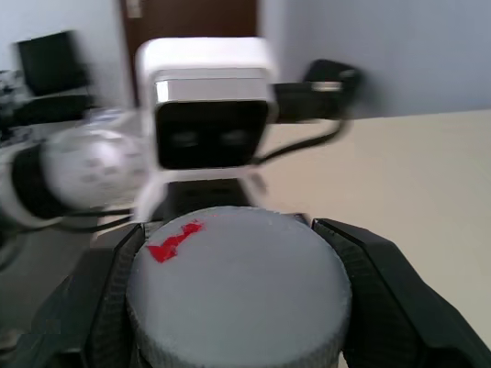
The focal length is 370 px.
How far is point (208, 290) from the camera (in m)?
0.075
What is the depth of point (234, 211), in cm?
9.4
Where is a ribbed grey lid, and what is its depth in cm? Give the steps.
Position in the image: (239, 293)
Edge pixels: (131, 278), (346, 328)
Size in pixels = √((346 − 131)² + (328 − 278)²) = 221 px
True size ≈ 4.5 cm
Distance from the camera = focal length × true size / size in pixels = 370 × 4.5 / 221 = 7.5 cm
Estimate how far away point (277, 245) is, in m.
0.084
